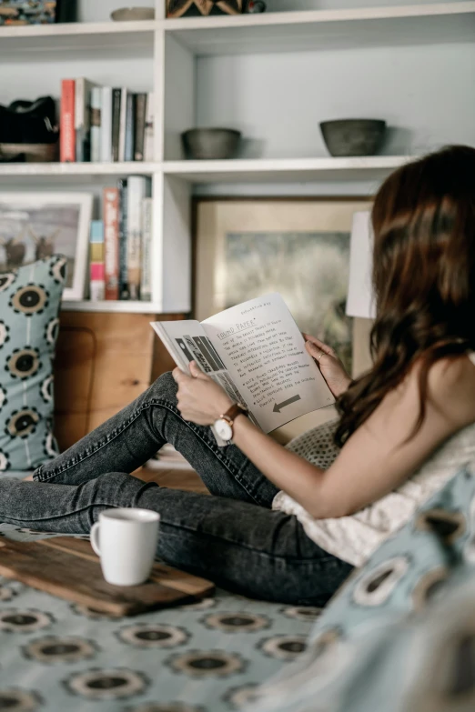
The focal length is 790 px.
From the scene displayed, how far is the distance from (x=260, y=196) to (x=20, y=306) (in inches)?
28.0

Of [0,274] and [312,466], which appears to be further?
[0,274]

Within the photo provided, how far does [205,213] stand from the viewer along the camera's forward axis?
2133mm

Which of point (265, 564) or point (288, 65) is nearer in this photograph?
point (265, 564)

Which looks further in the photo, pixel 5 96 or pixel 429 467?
pixel 5 96

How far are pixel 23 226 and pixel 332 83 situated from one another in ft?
2.98

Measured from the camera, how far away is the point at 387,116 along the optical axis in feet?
6.59

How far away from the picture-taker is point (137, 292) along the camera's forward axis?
1.98 meters

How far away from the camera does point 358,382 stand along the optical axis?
1051 millimetres

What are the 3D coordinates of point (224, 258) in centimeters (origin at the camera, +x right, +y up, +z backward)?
(-4, 26, -212)

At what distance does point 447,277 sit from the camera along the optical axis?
96 cm

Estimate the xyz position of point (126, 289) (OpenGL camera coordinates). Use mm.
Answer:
(-282, 168, -2002)

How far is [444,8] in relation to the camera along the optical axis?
1.74 metres

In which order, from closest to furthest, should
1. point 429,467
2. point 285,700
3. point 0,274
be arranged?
point 285,700
point 429,467
point 0,274

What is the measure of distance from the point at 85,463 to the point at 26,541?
208 mm

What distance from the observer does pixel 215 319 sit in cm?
127

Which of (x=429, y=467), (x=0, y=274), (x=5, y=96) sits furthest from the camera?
(x=5, y=96)

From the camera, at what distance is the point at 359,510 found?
3.44ft

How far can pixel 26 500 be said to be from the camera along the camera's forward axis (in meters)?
1.35

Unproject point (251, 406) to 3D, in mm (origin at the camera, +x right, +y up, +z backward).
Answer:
(22, -81, -1261)

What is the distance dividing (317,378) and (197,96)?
110 centimetres

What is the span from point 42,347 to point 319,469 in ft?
3.08

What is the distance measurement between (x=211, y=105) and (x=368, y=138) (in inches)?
19.1
